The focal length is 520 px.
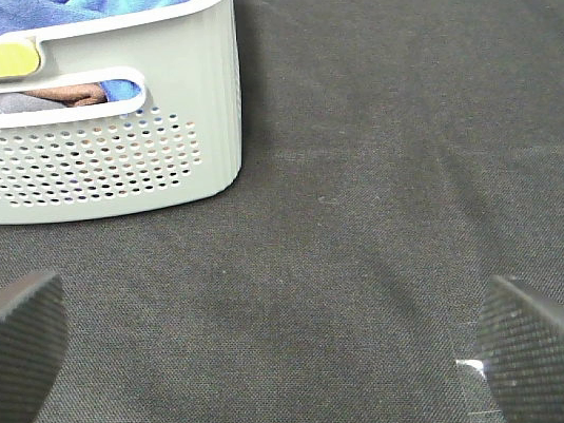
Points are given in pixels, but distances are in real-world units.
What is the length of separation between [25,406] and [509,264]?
37.9 cm

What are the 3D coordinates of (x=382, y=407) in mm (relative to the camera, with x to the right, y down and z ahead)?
(65, 126, 349)

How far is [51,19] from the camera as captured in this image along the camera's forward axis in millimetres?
419

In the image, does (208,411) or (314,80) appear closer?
(208,411)

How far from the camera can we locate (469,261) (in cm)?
41.2

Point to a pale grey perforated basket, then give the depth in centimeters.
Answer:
(101,156), 37.1 centimeters

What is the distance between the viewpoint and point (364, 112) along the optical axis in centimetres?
51.5

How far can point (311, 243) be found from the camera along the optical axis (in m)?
0.425

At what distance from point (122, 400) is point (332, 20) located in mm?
465

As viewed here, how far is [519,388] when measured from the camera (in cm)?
10.9

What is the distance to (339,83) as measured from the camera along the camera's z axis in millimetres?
542

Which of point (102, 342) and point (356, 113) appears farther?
point (356, 113)

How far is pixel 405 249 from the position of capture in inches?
16.52

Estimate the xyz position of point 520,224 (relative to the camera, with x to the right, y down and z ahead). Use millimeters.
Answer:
(194, 10, 431)

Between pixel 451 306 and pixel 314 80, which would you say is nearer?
pixel 451 306

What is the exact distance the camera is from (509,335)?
112 millimetres

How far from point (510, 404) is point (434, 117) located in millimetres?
429

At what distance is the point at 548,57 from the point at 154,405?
0.517m
